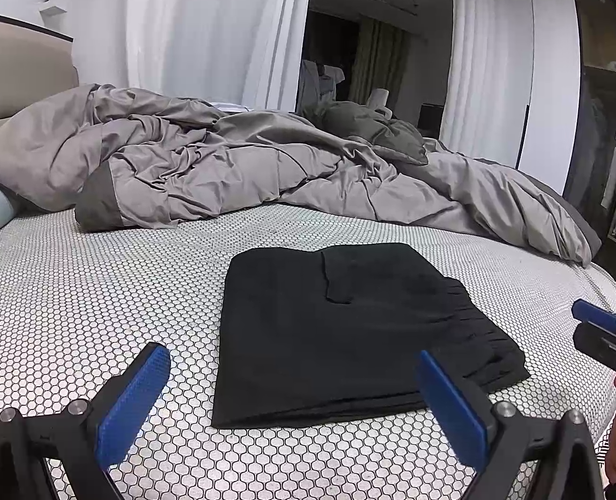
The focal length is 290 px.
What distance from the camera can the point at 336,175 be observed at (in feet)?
2.748

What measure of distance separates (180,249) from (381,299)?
339mm

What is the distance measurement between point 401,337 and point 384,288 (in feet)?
0.320

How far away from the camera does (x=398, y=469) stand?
18.9 cm

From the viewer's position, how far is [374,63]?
3466mm

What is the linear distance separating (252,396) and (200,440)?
0.061 meters

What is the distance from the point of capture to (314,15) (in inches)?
122.95

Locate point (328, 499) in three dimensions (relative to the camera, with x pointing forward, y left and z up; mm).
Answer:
(160, -19, -186)

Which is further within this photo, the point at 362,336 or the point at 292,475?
the point at 362,336

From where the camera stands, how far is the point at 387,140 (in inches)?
35.38

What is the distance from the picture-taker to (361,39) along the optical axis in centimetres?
327.6

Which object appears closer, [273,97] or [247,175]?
[247,175]

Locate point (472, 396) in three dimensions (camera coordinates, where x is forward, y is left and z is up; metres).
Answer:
(0.071, -0.051, -0.044)

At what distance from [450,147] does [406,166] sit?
1.560m

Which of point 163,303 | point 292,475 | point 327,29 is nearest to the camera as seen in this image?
point 292,475

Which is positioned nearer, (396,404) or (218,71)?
(396,404)

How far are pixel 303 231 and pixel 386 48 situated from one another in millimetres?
4117

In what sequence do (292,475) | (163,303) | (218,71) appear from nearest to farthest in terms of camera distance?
(292,475) < (163,303) < (218,71)

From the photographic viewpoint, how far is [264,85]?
1710mm

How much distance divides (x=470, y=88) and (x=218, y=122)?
6.732 ft

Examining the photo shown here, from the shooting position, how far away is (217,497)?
146 millimetres

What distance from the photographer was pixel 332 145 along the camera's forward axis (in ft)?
2.769

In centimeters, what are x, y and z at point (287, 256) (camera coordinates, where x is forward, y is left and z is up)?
(45.4, 3.2, -0.9)
